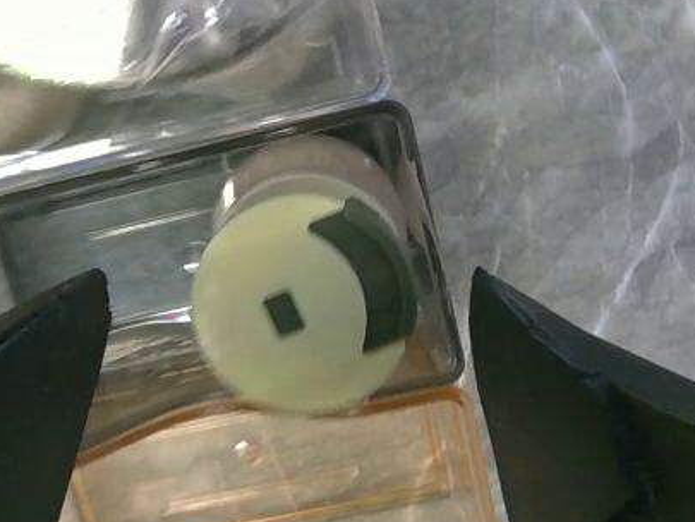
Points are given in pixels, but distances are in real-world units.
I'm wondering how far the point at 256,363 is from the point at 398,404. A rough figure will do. 70 mm.
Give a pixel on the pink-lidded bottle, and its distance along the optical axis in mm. Not in the image.
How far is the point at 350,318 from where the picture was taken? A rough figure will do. 141 mm.
